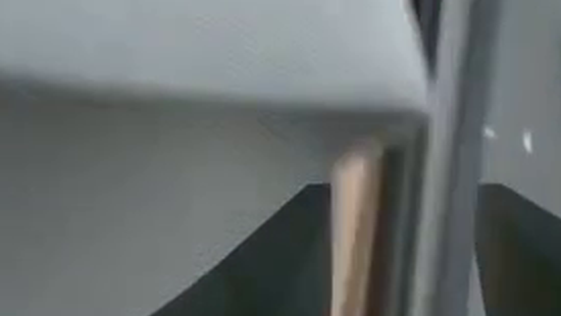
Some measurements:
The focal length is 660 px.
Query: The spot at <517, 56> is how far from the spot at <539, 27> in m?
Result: 0.14
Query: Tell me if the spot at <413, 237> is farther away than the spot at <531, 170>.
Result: No
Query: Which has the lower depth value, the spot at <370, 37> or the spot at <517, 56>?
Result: spot at <370, 37>
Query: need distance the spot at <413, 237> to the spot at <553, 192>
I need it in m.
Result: 1.57
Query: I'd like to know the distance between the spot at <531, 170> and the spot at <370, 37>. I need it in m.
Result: 1.76
